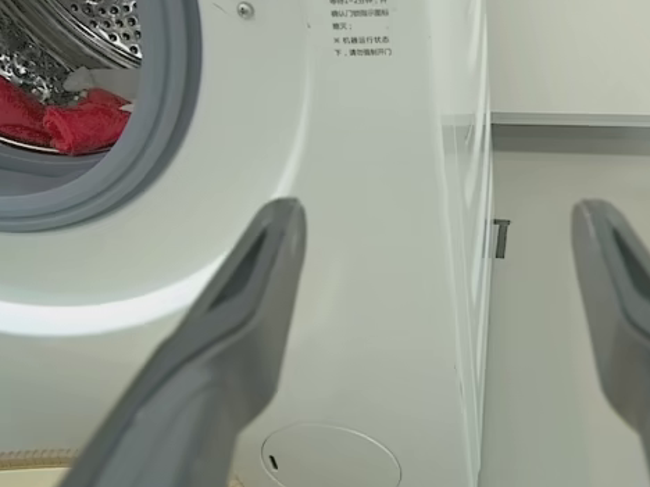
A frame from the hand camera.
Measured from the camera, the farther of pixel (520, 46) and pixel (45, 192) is pixel (520, 46).
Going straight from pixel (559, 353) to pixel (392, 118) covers 16.9 inches.
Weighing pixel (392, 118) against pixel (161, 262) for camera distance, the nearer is pixel (392, 118).
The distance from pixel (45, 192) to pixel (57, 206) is 0.5 inches.
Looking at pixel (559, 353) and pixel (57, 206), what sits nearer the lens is pixel (57, 206).
